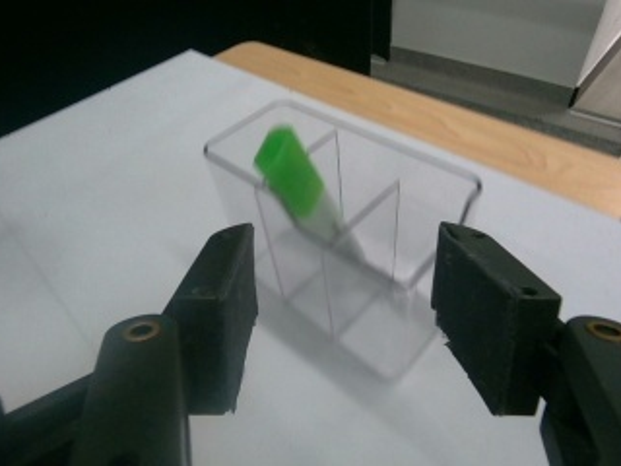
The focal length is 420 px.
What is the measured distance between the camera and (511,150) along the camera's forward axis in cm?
38.8

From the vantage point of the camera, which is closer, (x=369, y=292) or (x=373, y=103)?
(x=369, y=292)

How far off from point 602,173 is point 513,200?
0.348 ft

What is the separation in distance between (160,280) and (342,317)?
0.144m

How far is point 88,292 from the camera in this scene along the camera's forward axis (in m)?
0.295

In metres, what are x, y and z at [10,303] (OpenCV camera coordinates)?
(-0.211, 0.050, 0.294)

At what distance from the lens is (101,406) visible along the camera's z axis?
5.2 cm

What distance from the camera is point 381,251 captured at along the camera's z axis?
24.9 cm

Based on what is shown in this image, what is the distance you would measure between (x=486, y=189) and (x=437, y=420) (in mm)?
187

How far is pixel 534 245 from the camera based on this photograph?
28.4 centimetres

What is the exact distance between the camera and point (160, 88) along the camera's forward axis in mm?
500

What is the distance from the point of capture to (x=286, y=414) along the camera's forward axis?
0.724 feet

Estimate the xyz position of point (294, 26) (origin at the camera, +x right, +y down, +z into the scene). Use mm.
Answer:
(-52, -657, 1334)

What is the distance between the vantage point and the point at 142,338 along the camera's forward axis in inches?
2.54

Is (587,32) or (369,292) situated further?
(587,32)

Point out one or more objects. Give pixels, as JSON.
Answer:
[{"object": "clear divided box", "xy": [441, 185]}, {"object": "green marker", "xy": [295, 183]}]

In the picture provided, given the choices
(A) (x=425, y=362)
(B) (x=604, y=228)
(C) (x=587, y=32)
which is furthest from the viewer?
(C) (x=587, y=32)

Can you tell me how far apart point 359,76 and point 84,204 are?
0.345 metres
